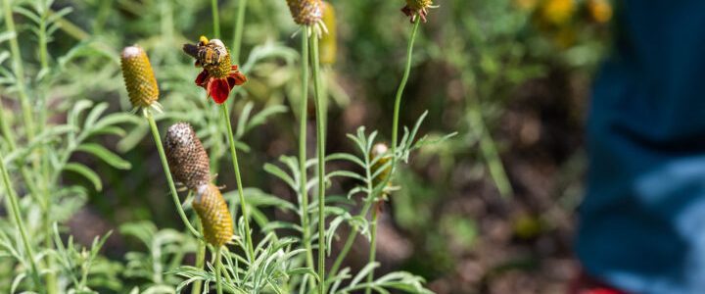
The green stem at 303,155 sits 42.6 cm from the camera.
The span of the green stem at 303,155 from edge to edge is 0.2 cm.
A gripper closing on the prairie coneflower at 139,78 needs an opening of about 0.9 cm.
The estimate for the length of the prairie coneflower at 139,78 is 2.0 cm.
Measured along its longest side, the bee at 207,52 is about 1.3 cm.
